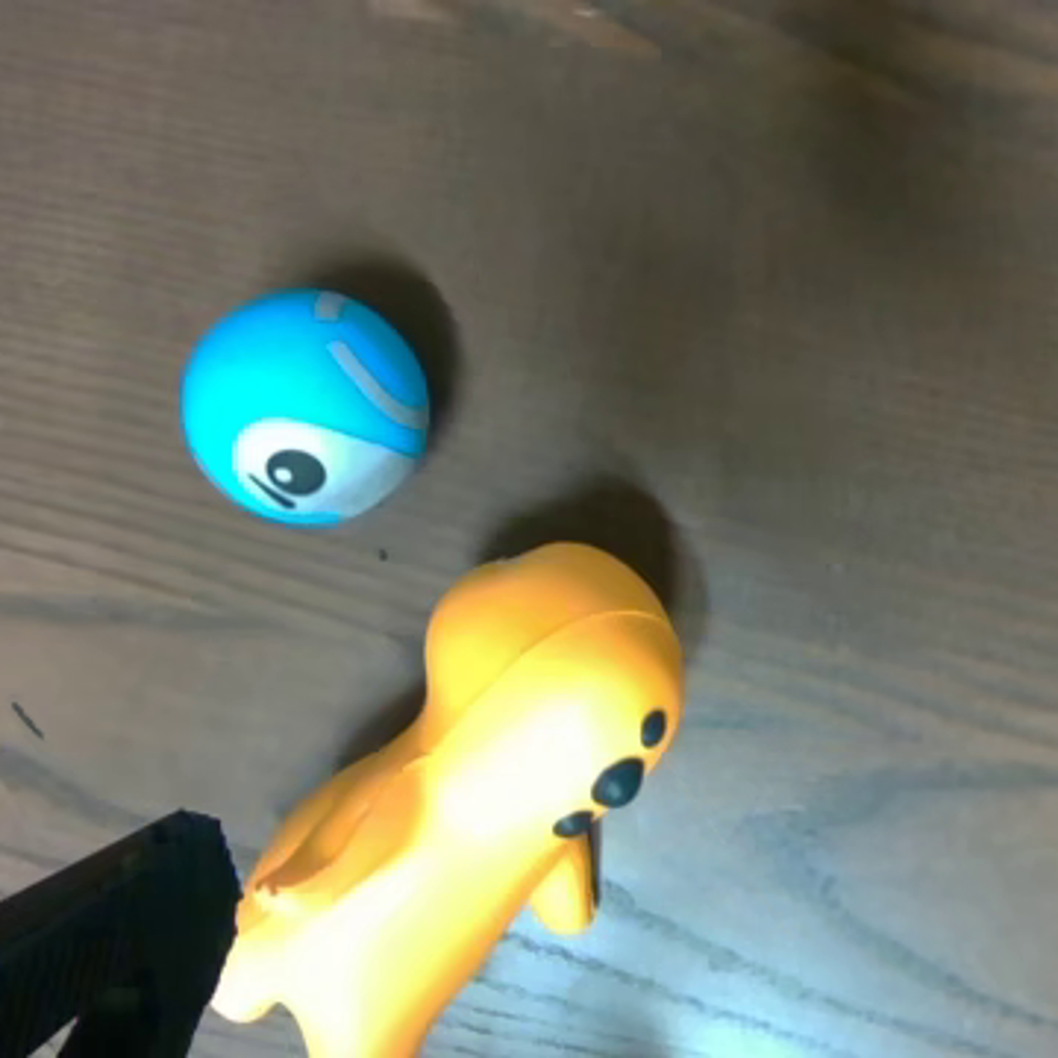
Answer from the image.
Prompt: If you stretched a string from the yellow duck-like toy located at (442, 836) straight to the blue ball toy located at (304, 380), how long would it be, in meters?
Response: approx. 0.107 meters

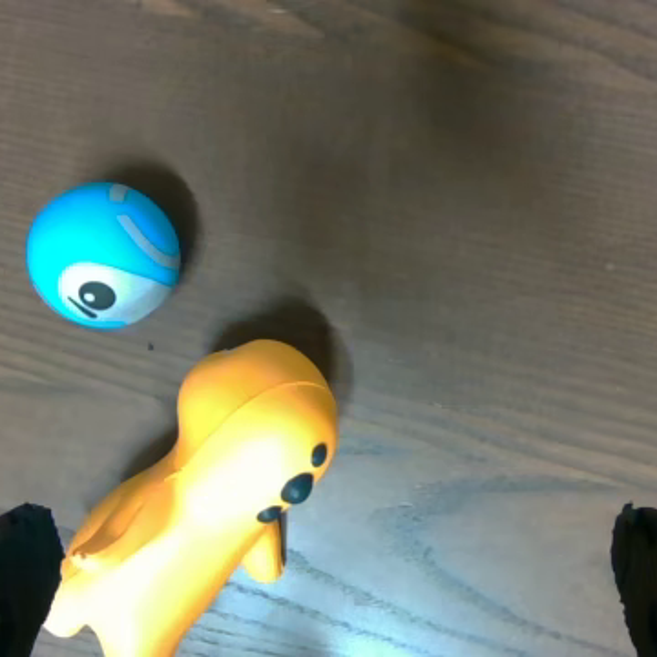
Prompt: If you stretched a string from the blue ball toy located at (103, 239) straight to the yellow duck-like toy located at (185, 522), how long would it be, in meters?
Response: approx. 0.107 meters

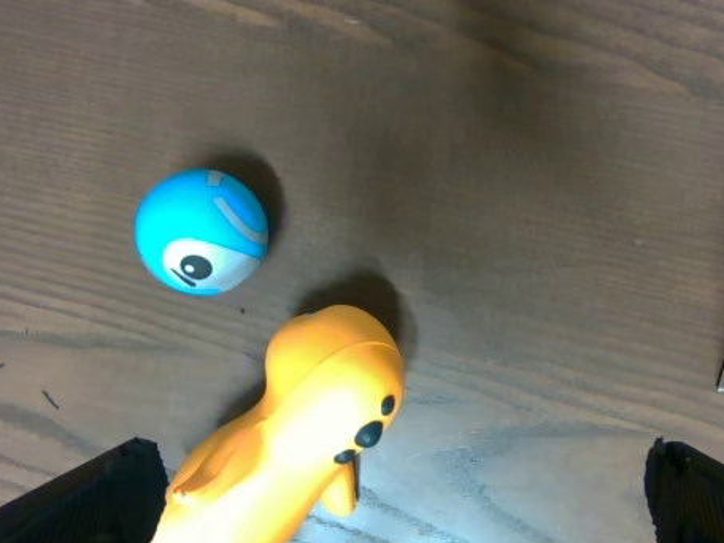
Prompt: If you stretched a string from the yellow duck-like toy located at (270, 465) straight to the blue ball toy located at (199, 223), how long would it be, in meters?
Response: approx. 0.106 meters

